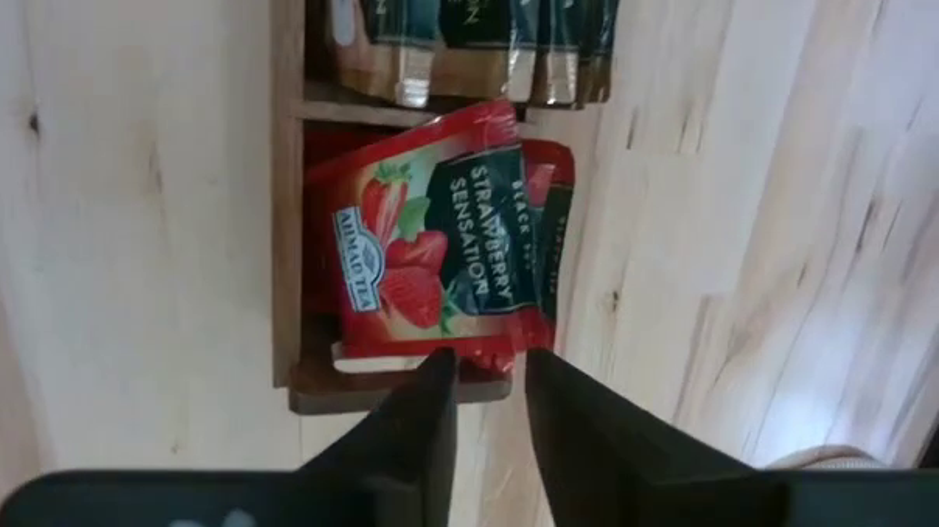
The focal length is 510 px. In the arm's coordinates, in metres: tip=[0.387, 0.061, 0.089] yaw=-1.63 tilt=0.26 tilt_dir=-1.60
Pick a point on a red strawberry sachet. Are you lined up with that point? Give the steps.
Red strawberry sachet: pixel (422, 207)
Where the gripper would land: (457, 315)
Error right in the image: about -0.008 m
Error up in the image: about 0.027 m
Image right, in the arm's axes = (cos(yaw), sin(yaw)) = (cos(-1.63), sin(-1.63)) = (-0.059, -0.998)
Image up, in the arm's axes = (-sin(yaw), cos(yaw)) = (0.998, -0.059)
Move = error right * image right + error up * image up = -0.008 * (-0.059, -0.998) + 0.027 * (0.998, -0.059) = (0.027, 0.006) m
New position = tip + move = (0.387, 0.061) + (0.027, 0.006) = (0.414, 0.067) m
Distance to move = sqrt(0.027^2 + 0.006^2) = 0.028 m
Lined up (within 0.02 m)? 0.028 >= 0.02, so no
